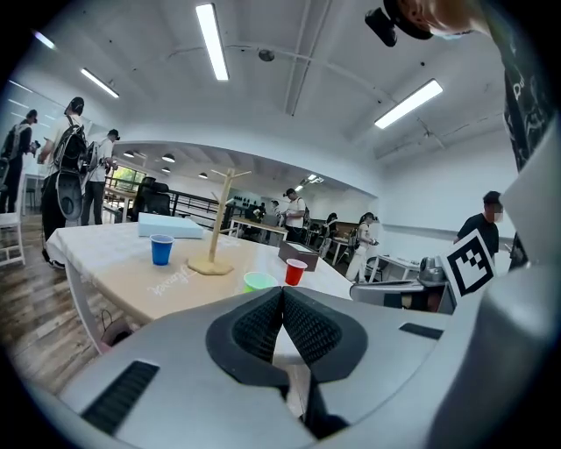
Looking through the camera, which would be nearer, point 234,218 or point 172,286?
point 172,286

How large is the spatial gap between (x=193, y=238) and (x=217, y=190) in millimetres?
4761

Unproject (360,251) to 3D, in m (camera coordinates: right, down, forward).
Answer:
(1.928, 0.675, 2.866)

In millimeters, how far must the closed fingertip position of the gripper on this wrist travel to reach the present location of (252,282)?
206

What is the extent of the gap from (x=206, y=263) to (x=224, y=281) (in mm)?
97

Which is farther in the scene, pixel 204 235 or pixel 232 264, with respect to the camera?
pixel 204 235

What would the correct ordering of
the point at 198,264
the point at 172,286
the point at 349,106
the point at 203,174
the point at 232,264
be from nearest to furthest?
1. the point at 172,286
2. the point at 198,264
3. the point at 232,264
4. the point at 349,106
5. the point at 203,174

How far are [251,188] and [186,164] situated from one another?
2.877 metres

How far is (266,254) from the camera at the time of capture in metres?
0.738

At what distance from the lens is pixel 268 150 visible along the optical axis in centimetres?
291.1

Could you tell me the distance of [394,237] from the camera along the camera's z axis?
2.854 meters

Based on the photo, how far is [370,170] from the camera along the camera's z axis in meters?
3.255

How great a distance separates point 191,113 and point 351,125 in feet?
13.668

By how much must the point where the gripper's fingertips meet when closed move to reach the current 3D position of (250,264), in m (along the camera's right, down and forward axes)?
(-0.134, 0.122, 0.434)

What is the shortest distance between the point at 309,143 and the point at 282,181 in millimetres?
2540

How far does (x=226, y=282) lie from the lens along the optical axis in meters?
0.370

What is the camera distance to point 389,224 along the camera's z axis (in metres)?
3.029

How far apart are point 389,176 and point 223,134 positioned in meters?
4.708

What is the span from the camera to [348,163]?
10.367 ft

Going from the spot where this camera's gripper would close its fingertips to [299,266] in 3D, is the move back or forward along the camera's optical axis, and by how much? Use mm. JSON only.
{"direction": "forward", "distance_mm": 384}

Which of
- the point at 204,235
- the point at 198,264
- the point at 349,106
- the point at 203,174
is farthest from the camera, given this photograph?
the point at 203,174

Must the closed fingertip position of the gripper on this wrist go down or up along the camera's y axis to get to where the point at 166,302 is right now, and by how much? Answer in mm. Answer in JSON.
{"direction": "down", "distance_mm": 121}

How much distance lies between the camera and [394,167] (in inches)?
118.09

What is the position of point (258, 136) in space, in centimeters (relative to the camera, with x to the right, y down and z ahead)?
(-52.1, -207.8, 283.9)

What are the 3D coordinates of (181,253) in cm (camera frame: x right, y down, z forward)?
(-38.3, 11.7, 44.5)

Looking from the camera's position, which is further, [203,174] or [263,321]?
[203,174]

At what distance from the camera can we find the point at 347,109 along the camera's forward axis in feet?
7.446
